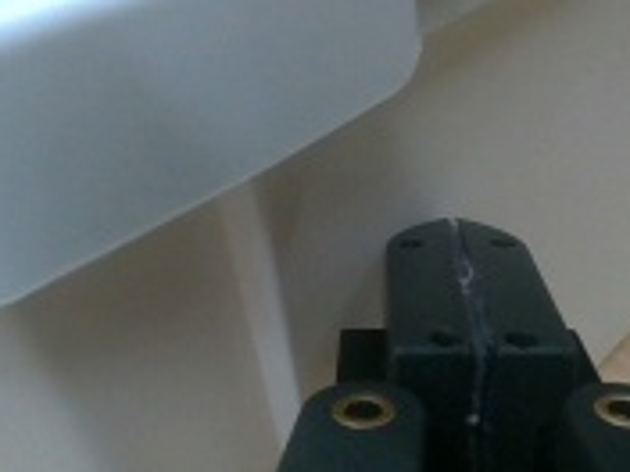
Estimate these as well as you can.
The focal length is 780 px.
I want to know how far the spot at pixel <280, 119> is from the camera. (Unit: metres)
approx. 0.066 m
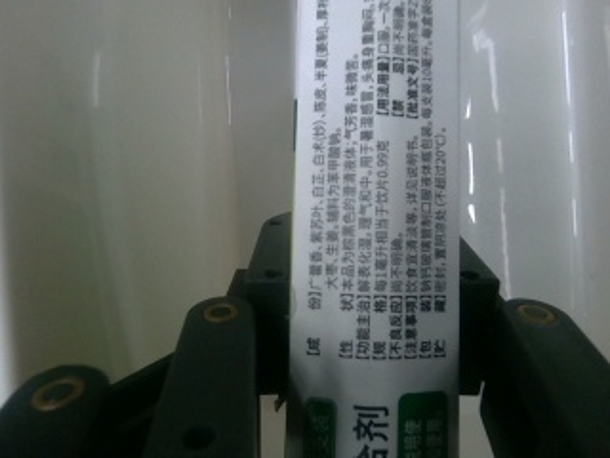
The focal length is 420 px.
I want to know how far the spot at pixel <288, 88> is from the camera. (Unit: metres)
approx. 0.194 m
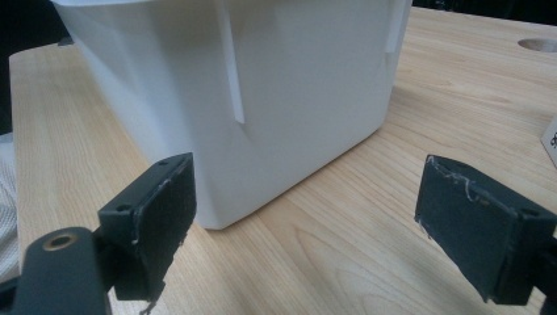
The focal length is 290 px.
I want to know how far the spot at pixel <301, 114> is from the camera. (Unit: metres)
approx. 0.146 m
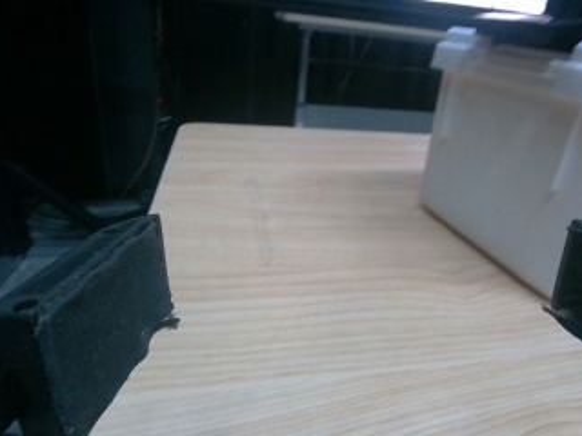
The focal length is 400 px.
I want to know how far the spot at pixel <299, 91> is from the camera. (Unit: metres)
approx. 1.708 m
